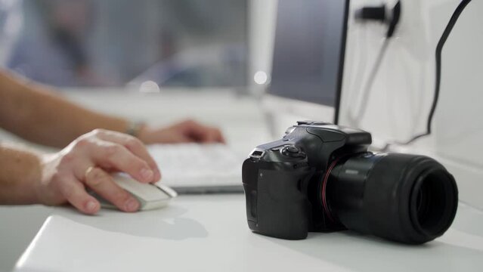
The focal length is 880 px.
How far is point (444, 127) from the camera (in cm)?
97.3
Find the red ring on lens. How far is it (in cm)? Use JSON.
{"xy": [325, 188], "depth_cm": 78.9}
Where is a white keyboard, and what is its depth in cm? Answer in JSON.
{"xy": [199, 168], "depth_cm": 113.4}
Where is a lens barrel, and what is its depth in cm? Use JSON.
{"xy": [391, 196], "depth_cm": 73.0}
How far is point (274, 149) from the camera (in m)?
0.781
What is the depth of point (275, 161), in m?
0.773
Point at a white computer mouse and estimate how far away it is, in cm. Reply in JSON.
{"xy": [141, 193], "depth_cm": 90.8}
